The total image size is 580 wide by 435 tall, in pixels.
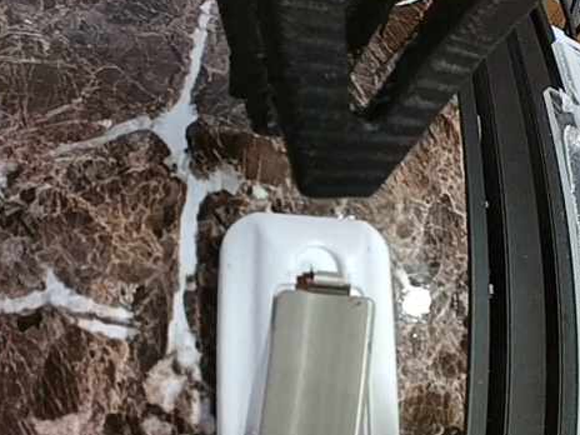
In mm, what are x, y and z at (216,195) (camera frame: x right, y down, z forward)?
(-23, -7, 135)

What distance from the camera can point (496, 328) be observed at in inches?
5.61

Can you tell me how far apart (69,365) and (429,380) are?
4.36 inches

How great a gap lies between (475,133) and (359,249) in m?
0.095

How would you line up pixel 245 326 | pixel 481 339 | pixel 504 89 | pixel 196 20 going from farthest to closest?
pixel 504 89
pixel 196 20
pixel 481 339
pixel 245 326

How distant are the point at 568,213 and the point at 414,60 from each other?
0.501 ft

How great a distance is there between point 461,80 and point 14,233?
128 millimetres

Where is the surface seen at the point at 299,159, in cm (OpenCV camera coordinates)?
(0.1, -0.9, 6.7)

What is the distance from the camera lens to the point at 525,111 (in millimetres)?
189

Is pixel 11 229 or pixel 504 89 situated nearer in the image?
pixel 11 229

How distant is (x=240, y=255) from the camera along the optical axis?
11.2 centimetres

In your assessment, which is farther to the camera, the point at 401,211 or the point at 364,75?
the point at 364,75

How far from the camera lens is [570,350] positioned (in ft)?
0.472

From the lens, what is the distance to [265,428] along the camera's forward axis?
0.091 m

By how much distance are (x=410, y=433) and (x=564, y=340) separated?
80mm

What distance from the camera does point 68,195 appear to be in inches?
4.87

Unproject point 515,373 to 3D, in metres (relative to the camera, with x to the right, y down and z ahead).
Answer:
(0.082, 0.057, 0.135)

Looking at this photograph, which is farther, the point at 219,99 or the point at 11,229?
the point at 219,99

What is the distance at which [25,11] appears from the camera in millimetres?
145

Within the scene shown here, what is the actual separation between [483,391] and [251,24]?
5.26 inches

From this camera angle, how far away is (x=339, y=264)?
113 mm

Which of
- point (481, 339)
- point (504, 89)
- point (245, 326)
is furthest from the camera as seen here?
point (504, 89)

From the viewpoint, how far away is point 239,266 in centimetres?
11.1
